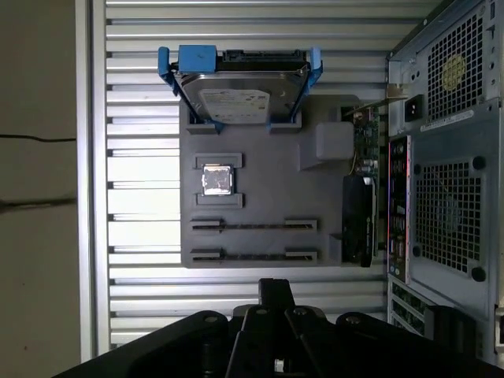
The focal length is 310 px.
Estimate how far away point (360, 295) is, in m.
0.380
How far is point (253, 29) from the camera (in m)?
0.375
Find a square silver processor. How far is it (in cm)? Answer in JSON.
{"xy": [217, 176], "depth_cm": 35.7}
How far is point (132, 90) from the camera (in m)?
0.375
